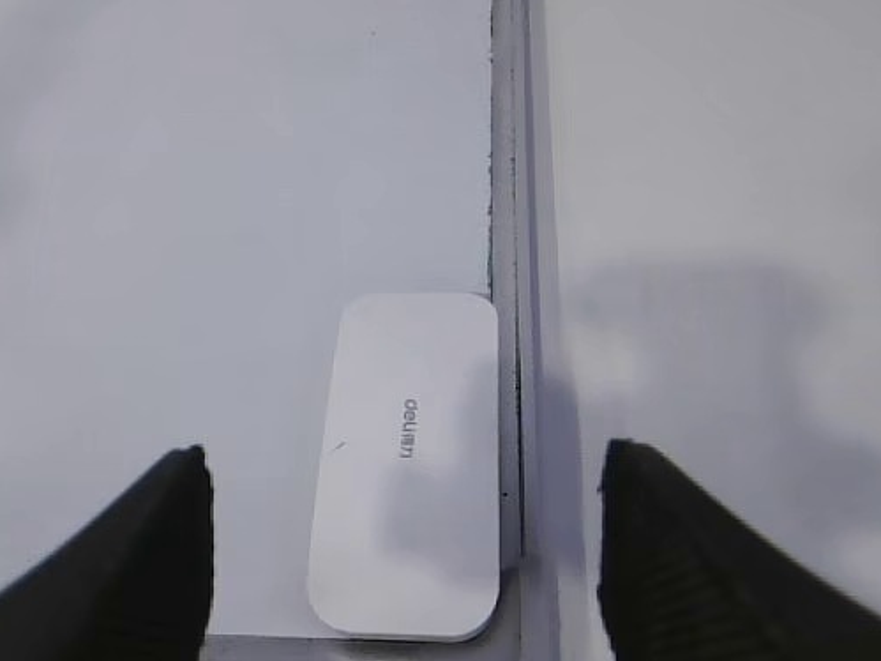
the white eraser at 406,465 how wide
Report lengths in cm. 6.2 centimetres or so.
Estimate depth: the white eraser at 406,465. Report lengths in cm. Maybe 29.9 centimetres.
